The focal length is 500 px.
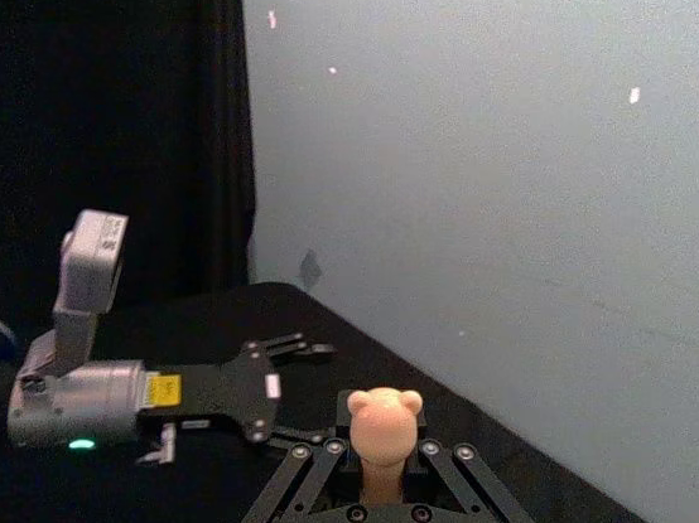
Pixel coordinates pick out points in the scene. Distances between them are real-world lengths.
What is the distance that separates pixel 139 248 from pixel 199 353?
14.47 inches

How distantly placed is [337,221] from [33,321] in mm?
583

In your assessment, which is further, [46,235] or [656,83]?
[46,235]

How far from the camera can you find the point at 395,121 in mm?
626

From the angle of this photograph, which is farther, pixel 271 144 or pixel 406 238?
pixel 271 144

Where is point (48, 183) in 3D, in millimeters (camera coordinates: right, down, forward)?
(-509, -133, 836)

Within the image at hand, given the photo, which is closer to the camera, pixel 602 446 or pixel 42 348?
pixel 42 348

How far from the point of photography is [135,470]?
18.40 inches

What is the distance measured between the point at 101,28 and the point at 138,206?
30.6 cm

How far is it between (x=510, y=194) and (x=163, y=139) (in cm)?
67.0

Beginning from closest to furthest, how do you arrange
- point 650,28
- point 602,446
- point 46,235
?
1. point 650,28
2. point 602,446
3. point 46,235

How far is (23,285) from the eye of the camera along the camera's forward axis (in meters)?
0.864

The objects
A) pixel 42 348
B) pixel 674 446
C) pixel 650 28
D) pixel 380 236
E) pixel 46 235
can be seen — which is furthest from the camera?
pixel 46 235

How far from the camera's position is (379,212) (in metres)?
0.682

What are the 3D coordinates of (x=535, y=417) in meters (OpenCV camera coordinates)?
(0.198, 0.167, 0.530)

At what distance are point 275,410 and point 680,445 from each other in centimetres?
33.9

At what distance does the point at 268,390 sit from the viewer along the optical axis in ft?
1.231

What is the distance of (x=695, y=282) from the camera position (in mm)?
385

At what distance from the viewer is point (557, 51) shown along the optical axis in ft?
1.445

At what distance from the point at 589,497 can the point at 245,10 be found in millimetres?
902

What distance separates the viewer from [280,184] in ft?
2.923

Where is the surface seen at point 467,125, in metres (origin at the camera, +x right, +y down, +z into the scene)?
(0.129, -0.149, 0.537)

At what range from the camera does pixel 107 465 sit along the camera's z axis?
0.472 metres
